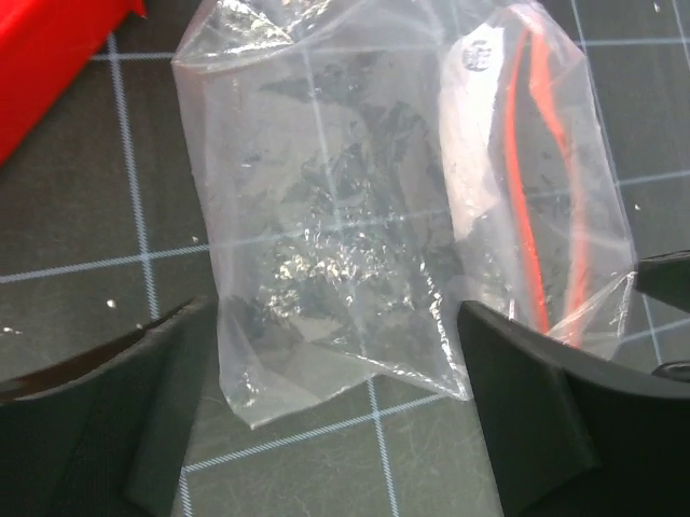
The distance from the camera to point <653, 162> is 31.5 cm.
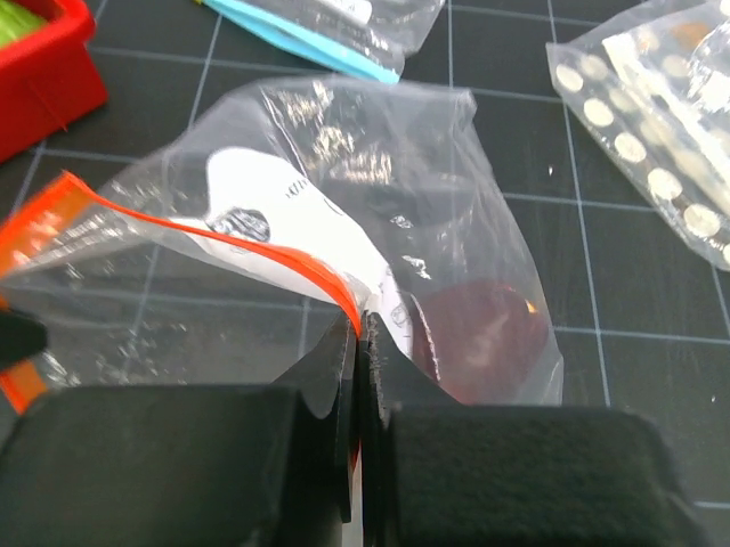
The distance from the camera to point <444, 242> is 32.6 cm.
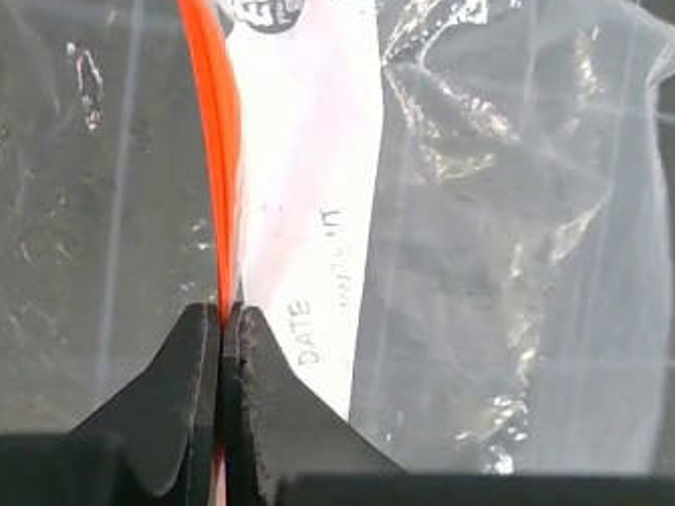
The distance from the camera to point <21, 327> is 22.6 cm.
